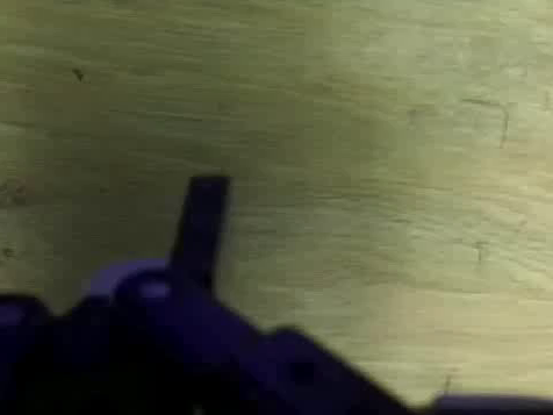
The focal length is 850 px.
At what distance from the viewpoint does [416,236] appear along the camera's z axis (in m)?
0.35

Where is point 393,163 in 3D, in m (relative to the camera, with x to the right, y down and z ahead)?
(0.046, -0.018, 0.335)

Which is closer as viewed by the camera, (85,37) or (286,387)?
(286,387)

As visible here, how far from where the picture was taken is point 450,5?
1.018 feet

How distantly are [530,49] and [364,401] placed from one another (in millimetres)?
260

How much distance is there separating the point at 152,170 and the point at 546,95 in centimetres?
15.6

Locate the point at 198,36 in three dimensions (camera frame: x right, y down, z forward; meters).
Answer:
(-0.028, -0.062, 0.305)

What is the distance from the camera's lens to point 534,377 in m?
0.39

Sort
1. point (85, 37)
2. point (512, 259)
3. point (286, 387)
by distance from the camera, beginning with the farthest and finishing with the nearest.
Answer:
point (512, 259) → point (85, 37) → point (286, 387)

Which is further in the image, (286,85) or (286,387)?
(286,85)

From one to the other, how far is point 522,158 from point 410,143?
0.05 m

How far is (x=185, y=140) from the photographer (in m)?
0.32

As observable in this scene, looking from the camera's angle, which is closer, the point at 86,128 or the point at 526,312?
the point at 86,128

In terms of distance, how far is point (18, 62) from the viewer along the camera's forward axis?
30.3 cm

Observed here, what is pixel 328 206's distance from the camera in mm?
340

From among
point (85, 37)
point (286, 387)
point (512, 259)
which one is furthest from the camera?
point (512, 259)

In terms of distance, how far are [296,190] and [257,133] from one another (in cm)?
2.9

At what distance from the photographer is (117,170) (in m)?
0.33

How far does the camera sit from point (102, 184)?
32.6 cm

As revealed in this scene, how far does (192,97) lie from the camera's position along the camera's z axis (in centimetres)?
31.5

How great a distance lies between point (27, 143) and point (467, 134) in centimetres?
16.9

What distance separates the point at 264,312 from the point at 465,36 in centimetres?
13.8

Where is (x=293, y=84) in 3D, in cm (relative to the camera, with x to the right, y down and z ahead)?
(0.6, -4.6, 31.7)
